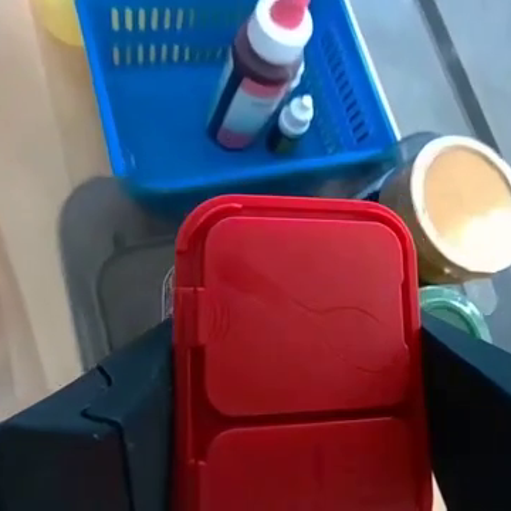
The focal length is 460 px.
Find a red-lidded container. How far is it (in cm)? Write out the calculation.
Location: (301, 419)
Opposite edges: (175, 353), (419, 353)
Size in the image = 419 - 175 = 244 px
Real size ≈ 4.4 cm
Depth = focal length × real size / size in the image = 460 × 4.4 / 244 = 8.3 cm
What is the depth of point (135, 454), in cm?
6.6
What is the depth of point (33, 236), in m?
0.241
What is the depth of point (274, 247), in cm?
8.4
